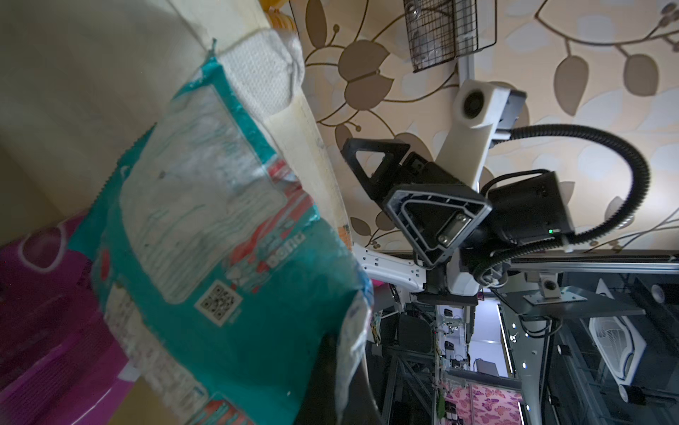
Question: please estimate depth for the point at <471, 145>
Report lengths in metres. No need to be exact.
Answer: Approximately 0.21 m.

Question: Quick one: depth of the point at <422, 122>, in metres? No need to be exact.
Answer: I'd estimate 0.62 m.

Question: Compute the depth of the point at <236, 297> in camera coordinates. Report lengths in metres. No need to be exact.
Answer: The camera is 0.09 m from the point at <236, 297>.

